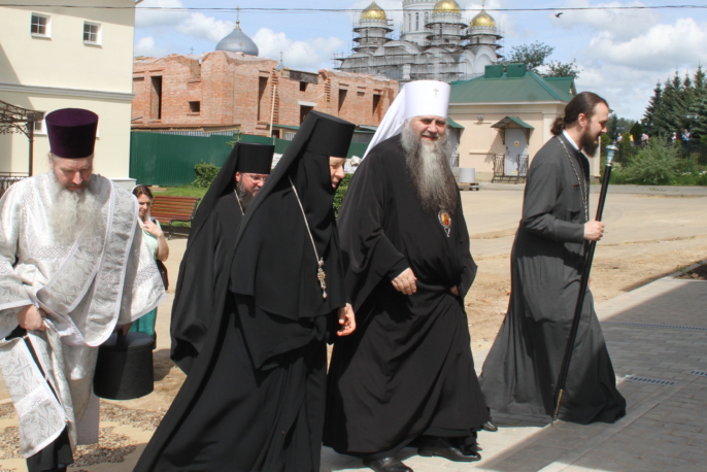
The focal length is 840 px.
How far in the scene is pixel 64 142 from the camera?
3.59 meters

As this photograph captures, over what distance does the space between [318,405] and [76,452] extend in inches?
71.3

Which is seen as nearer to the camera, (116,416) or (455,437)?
(455,437)

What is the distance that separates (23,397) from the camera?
11.6 ft

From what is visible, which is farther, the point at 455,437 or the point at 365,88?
the point at 365,88

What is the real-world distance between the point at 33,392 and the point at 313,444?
122 centimetres

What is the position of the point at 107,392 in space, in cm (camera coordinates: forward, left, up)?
(382, 112, -71)

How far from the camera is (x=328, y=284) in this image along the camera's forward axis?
148 inches

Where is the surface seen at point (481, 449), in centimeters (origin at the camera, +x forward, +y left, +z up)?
(467, -70, -116)

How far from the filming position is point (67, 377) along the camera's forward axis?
12.2ft

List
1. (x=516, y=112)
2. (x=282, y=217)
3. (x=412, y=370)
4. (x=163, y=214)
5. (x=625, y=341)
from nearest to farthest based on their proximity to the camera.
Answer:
(x=282, y=217)
(x=412, y=370)
(x=625, y=341)
(x=163, y=214)
(x=516, y=112)

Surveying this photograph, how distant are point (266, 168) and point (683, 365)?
397cm

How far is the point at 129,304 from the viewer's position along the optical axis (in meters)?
3.93

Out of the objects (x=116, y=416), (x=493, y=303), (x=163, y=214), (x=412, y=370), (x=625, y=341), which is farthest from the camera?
(x=163, y=214)

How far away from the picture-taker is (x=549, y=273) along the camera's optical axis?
4.94m

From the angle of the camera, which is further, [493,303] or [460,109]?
[460,109]

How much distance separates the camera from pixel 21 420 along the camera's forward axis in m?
3.53

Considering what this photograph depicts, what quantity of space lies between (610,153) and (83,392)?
3052mm

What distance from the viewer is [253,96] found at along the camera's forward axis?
138 feet

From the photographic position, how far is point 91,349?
379cm

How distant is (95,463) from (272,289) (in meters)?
1.80

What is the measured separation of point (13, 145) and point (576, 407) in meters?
21.4

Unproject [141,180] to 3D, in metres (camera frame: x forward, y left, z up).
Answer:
(30.02, 7.70, 2.00)
